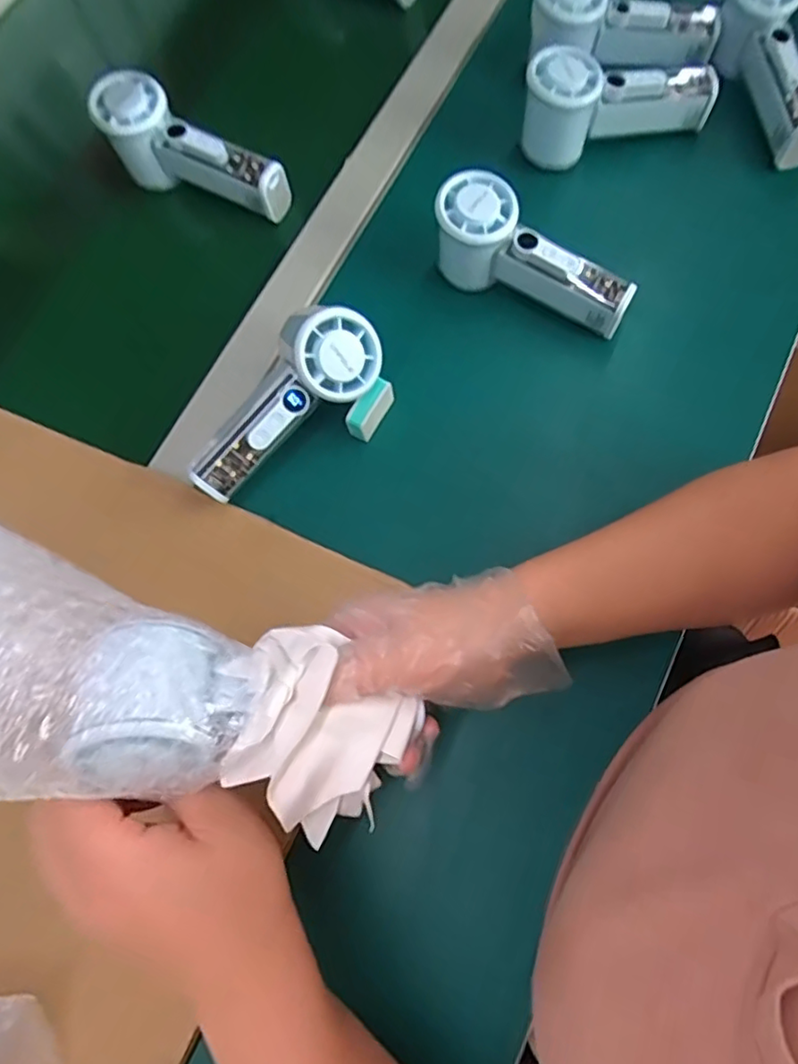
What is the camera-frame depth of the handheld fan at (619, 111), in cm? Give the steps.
Edge pixels: (524, 105), (707, 119)
Real size across the view ≈ 14.6 cm
Size in the image = √((707 - 524)² + (119 - 105)²) = 184 px
Focal length ≈ 600 px
Depth = focal length × real size / size in the image = 600 × 14.6 / 184 = 47.6 cm
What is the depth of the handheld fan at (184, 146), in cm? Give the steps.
Edge pixels: (89, 91), (283, 221)
Real size across the view ≈ 18.5 cm
Size in the image = √((283 - 89)² + (221 - 91)²) = 234 px
Depth = focal length × real size / size in the image = 600 × 18.5 / 234 = 47.4 cm
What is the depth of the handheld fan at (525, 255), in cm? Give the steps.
Edge pixels: (435, 197), (611, 338)
Real size across the view ≈ 16.7 cm
Size in the image = √((611 - 435)² + (338 - 197)²) = 226 px
Depth = focal length × real size / size in the image = 600 × 16.7 / 226 = 44.3 cm
